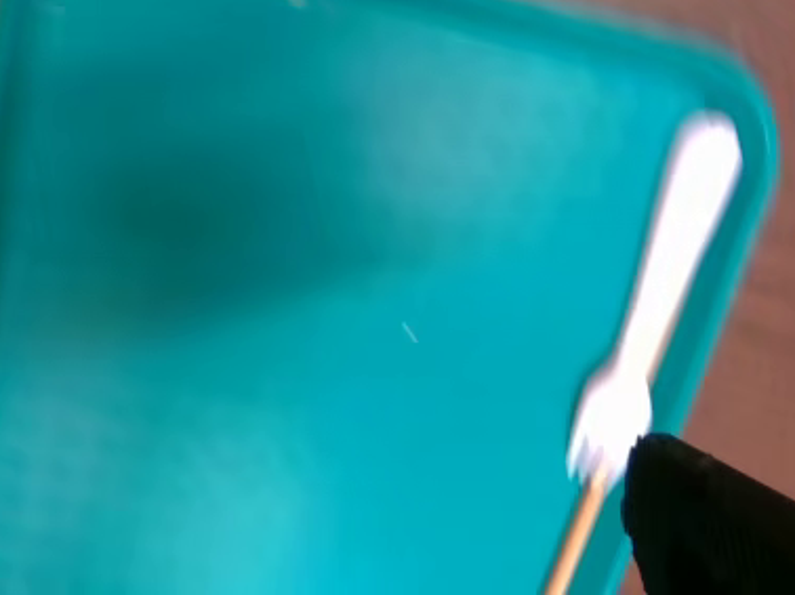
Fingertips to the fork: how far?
9.2 in
